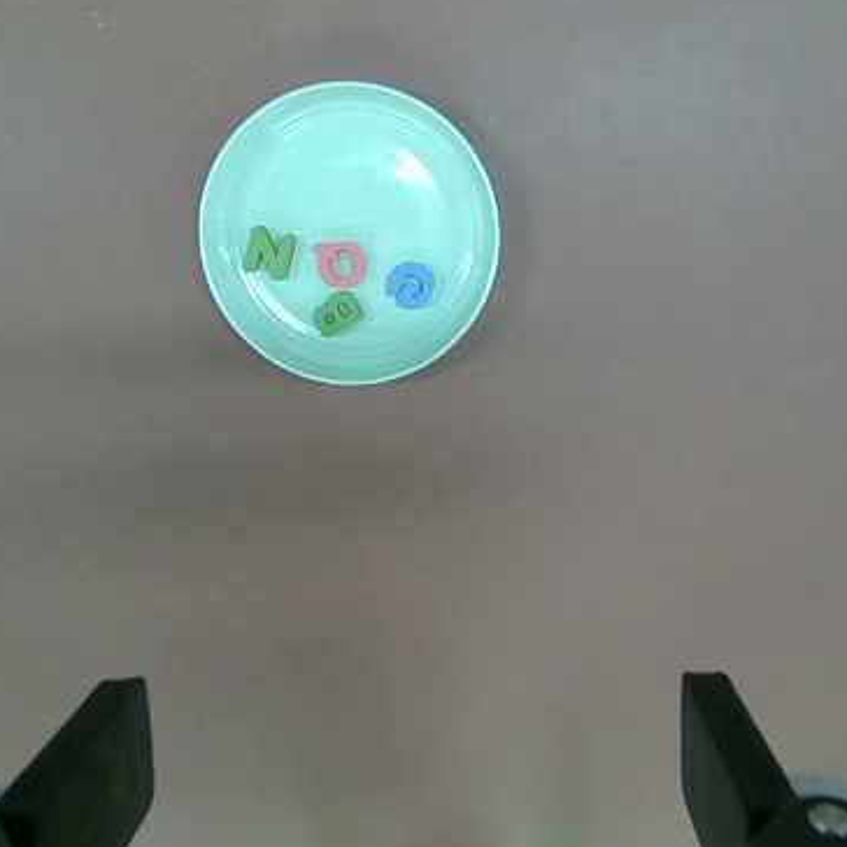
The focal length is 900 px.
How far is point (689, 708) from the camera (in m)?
0.14
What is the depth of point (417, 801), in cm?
69.5
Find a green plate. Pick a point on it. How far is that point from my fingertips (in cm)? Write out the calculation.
Where the fingertips would meet: at (415, 689), depth ~ 16.4 cm
Green plate: at (347, 205), depth ~ 61.1 cm
Ahead = object depth - fingertip depth = 61.1 - 16.4 = 44.7 cm
Right of the fingertips ~ -7.5 cm
Down from the fingertips ~ -16.6 cm
Straight-line distance = sqrt(ahead**2 + right**2 + down**2) = sqrt(44.7**2 + (-7.5)**2 + (-16.6)**2) = 48.3 cm
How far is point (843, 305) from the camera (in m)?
0.62
